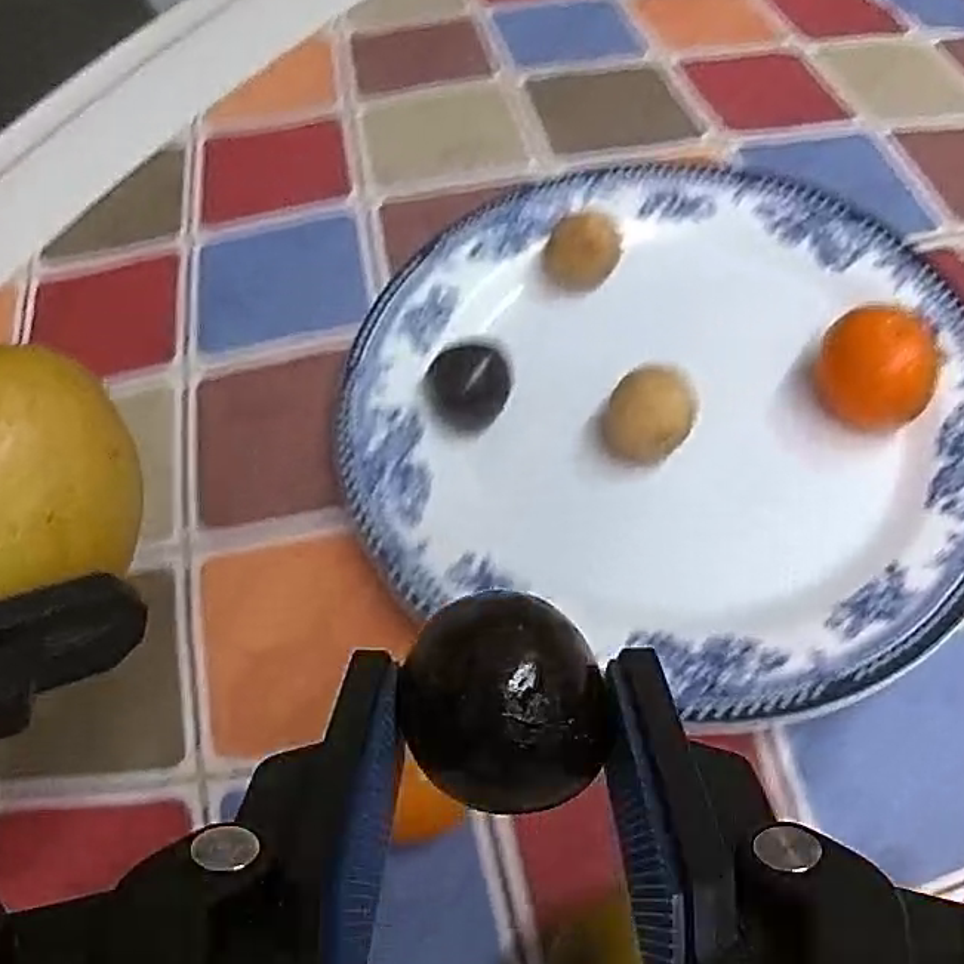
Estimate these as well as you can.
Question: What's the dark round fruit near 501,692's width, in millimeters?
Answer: 25 mm.

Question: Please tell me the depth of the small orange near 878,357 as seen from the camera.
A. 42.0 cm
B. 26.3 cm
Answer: B.

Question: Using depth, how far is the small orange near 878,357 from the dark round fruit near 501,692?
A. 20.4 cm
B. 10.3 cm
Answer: A.

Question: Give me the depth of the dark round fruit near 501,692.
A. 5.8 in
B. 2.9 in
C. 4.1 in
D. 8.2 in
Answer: C.

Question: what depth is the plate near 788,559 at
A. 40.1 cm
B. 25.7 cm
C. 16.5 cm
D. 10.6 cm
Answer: B.

